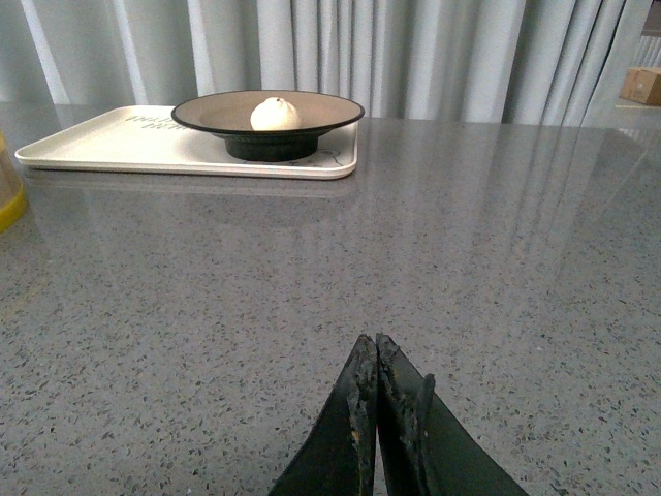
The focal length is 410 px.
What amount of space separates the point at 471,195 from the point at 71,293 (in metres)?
0.349

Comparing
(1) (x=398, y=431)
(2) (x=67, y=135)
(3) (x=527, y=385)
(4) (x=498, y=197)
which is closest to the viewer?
(1) (x=398, y=431)

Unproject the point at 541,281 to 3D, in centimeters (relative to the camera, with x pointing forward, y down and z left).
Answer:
(27.9, 2.0, -14.4)

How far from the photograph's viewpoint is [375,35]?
24.72 inches

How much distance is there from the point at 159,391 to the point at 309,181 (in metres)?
0.281

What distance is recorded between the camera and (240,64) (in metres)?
0.691

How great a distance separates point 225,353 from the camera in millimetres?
212

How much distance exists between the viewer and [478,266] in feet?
0.964

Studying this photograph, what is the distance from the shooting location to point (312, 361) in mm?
209

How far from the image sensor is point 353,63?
0.653 m

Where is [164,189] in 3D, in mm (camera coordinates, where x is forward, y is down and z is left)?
(402, -62, 163)

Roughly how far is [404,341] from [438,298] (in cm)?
5.0

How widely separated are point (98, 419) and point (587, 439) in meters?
0.210

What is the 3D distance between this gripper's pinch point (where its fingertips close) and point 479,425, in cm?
11.1

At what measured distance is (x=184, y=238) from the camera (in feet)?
1.043

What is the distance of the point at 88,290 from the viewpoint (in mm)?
255

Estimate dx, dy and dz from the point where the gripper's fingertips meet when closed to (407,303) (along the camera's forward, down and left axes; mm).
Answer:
(153, 8, -39)

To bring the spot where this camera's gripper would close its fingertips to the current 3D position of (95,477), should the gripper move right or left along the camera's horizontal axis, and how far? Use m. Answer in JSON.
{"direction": "left", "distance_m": 0.097}

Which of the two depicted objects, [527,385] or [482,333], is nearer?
[527,385]

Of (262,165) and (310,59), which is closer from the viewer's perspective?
(262,165)

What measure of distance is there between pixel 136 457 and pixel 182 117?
385 mm

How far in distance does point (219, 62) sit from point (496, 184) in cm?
49.2

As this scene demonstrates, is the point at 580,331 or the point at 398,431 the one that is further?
the point at 580,331

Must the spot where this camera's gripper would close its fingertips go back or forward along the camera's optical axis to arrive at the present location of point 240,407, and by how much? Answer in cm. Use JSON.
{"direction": "forward", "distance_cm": 8.3}

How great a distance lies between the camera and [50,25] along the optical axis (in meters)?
0.670

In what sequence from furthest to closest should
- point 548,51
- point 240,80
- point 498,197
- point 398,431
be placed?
point 240,80, point 548,51, point 498,197, point 398,431

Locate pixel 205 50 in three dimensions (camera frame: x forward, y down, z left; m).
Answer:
(0.657, -0.326, 0.202)
